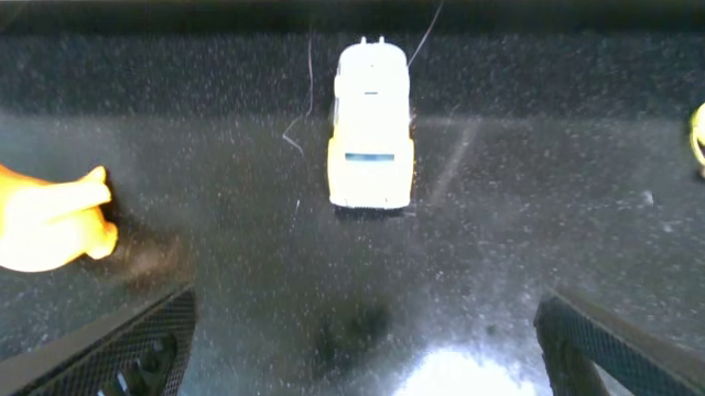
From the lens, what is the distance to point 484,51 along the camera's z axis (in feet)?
1.087

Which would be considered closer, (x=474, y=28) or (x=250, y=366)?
(x=250, y=366)

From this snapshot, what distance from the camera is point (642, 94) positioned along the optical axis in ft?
1.010

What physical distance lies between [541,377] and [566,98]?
22.9 cm

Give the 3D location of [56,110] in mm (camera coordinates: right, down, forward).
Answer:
(-264, -81, 325)

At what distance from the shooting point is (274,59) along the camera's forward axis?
0.335m

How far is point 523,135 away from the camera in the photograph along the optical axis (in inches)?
11.70

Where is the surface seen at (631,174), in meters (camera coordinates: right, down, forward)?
(0.228, -0.020, 0.281)

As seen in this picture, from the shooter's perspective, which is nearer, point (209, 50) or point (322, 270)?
point (322, 270)

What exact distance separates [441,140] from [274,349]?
0.677 feet

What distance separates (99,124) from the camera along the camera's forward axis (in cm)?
31.6

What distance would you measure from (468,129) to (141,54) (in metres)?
0.316

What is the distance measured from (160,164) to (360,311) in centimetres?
20.4

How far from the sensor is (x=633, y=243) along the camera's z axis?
0.261m

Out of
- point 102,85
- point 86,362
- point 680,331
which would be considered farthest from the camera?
point 102,85

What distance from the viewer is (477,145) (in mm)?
295

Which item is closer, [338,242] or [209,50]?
[338,242]

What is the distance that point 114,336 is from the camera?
71 mm

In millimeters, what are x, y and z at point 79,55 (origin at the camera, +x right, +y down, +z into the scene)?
(-260, -141, 348)

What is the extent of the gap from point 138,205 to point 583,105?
0.383 m

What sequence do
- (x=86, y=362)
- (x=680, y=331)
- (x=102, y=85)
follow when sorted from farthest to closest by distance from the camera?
(x=102, y=85) → (x=680, y=331) → (x=86, y=362)

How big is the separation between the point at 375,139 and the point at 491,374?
0.171m

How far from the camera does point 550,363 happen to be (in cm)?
9.1
